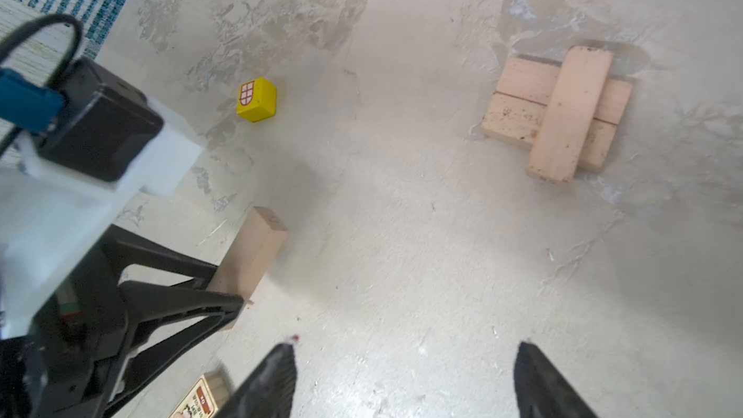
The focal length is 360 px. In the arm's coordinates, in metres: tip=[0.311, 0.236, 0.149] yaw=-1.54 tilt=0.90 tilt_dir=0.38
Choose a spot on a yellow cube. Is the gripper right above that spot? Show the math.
Yellow cube: pixel (258, 92)
Spot straight below the gripper: (492, 334)
Offset right in the image ≈ -0.185 m
Offset up in the image ≈ 0.184 m
Image right, in the arm's axes = (cos(yaw), sin(yaw)) = (cos(-1.54), sin(-1.54)) = (0.031, -1.000)
Image up, in the arm's axes = (-sin(yaw), cos(yaw)) = (1.000, 0.031)
Move = offset right × image right + offset up × image up = -0.185 × (0.031, -1.000) + 0.184 × (1.000, 0.031) = (0.178, 0.191) m
Goal = tip + move = (0.311, 0.236) + (0.178, 0.191) = (0.489, 0.427) m
Distance to move = √(0.178² + 0.191²) = 0.261 m
Lined up (within 0.02 m)? 0.261 ≥ 0.02, so no
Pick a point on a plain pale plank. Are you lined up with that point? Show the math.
Plain pale plank: pixel (577, 90)
Spot straight below the gripper: (492, 334)
Offset right in the image ≈ 0.065 m
Offset up in the image ≈ 0.120 m
Image right, in the arm's axes = (cos(yaw), sin(yaw)) = (cos(-1.54), sin(-1.54)) = (0.031, -1.000)
Image up, in the arm's axes = (-sin(yaw), cos(yaw)) = (1.000, 0.031)
Move = offset right × image right + offset up × image up = 0.065 × (0.031, -1.000) + 0.120 × (1.000, 0.031) = (0.122, -0.061) m
Goal = tip + move = (0.311, 0.236) + (0.122, -0.061) = (0.433, 0.175) m
Distance to move = √(0.122² + (-0.061)²) = 0.136 m
Lined up (within 0.02 m)? 0.136 ≥ 0.02, so no
